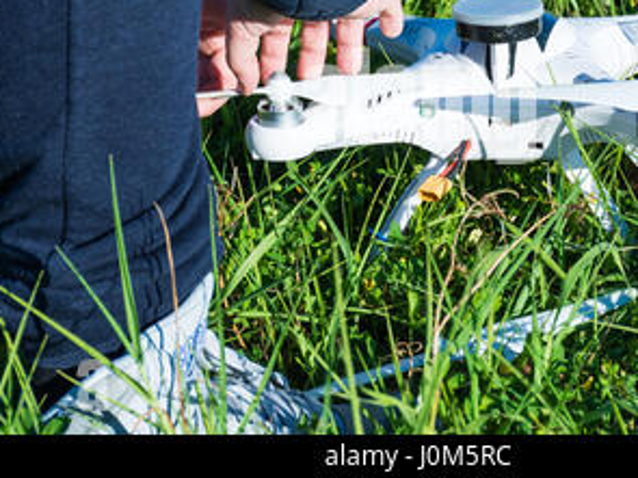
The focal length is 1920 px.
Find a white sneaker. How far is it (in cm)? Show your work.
Pixel: (184, 386)
Edge pixels: (48, 409), (338, 418)
Apparent span = sqrt((338 - 48)^2 + (418 - 409)^2) = 290 px
Real span ≈ 17.1 cm
Distance = focal length * real span / apparent span = 1920 * 17.1 / 290 = 113.2 cm
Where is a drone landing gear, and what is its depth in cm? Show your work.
Pixel: (420, 193)
Edge pixels: (370, 258), (468, 141)
Apparent span = sqrt((468 - 370)^2 + (258 - 141)^2) = 153 px
Real span ≈ 10.2 cm
Distance = focal length * real span / apparent span = 1920 * 10.2 / 153 = 128.0 cm
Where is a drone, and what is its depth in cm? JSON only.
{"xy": [517, 113], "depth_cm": 128.9}
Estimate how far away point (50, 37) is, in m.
1.056
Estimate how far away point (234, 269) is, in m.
1.275
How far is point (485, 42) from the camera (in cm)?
127.9
